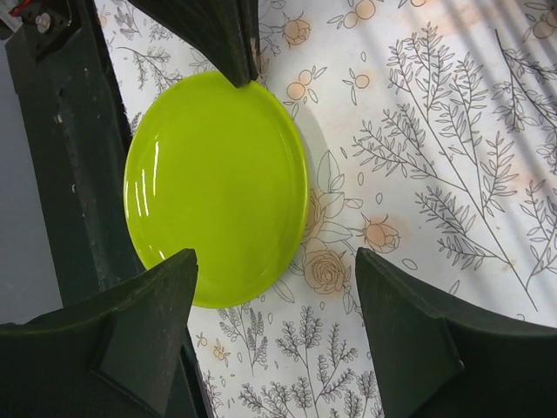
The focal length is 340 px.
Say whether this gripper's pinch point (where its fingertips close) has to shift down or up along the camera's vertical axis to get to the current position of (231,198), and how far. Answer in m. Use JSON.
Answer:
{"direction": "up", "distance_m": 0.029}

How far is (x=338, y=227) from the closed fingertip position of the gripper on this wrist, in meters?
0.066

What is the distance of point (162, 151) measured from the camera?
0.248m

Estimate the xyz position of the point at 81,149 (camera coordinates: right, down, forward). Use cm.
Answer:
(-18.0, -5.8, 30.8)

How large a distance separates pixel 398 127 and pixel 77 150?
0.913 feet

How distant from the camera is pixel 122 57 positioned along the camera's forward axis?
288mm

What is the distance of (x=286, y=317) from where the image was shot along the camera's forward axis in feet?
0.707

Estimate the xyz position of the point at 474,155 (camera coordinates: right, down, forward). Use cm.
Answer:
(10.0, -2.9, 17.3)

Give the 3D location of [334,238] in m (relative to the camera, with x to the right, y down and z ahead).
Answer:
(0.033, 0.015, 0.204)

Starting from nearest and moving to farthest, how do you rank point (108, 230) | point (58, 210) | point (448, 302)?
1. point (448, 302)
2. point (108, 230)
3. point (58, 210)

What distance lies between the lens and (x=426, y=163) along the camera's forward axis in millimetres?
183

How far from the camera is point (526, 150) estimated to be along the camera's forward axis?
0.537 ft

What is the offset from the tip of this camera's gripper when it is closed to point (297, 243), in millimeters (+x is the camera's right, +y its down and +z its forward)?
(12, -2, 48)

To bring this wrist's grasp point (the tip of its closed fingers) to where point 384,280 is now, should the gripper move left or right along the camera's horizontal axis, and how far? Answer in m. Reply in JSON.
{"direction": "right", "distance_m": 0.036}

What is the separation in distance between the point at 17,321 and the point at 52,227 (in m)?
0.110

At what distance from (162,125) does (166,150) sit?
1.7cm

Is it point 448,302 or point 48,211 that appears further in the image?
point 48,211

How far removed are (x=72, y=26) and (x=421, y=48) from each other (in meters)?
0.314

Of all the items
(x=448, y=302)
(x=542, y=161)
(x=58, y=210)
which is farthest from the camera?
(x=58, y=210)

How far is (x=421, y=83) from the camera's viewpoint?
0.608 feet

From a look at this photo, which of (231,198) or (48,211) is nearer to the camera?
(231,198)

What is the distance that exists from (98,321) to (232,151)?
167 mm

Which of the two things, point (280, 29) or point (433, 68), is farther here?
point (280, 29)

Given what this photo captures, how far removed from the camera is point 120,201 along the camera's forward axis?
285 mm

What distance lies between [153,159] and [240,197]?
77mm

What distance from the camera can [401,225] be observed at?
0.615 feet

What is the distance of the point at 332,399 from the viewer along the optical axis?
0.659 ft
